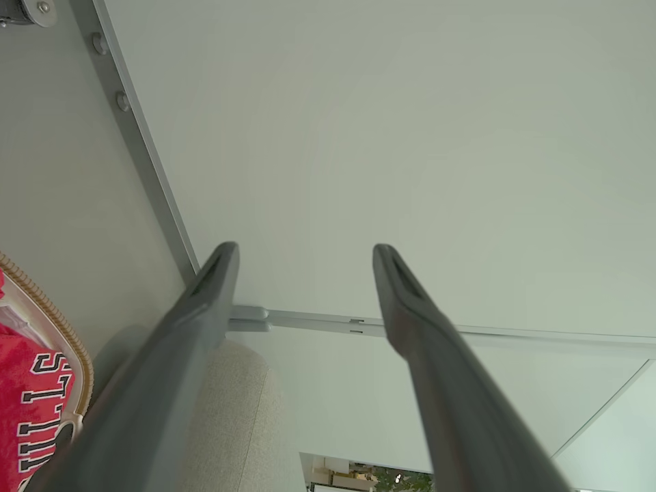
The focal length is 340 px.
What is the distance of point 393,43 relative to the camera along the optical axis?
474 millimetres

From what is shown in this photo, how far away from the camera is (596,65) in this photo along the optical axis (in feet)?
1.515

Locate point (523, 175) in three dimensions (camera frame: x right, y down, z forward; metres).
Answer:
(0.330, -0.121, 0.582)

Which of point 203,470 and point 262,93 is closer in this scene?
point 203,470

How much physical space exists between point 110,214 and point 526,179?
0.766m

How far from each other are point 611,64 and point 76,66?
0.820m

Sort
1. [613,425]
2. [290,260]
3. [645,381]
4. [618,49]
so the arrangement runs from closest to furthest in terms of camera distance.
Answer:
[618,49] < [290,260] < [645,381] < [613,425]

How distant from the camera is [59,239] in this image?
49.5 centimetres

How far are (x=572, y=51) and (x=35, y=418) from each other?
0.797 metres

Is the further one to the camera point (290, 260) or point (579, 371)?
point (579, 371)

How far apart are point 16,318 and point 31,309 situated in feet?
0.061

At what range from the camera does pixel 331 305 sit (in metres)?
0.874

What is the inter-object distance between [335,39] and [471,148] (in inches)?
11.05

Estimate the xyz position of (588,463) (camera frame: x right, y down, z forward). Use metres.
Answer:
(0.950, 0.796, 1.259)

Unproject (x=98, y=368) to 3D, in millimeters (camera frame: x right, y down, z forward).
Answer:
(-435, 235, 589)

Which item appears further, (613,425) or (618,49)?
(613,425)

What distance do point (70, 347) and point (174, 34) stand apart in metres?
0.479

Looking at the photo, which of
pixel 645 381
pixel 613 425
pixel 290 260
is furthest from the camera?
pixel 613 425

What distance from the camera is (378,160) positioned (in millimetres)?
598

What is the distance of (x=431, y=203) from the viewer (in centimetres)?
64.3

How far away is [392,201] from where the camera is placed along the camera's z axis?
65.1 cm

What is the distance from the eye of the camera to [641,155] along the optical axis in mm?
535

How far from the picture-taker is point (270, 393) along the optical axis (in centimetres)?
61.5
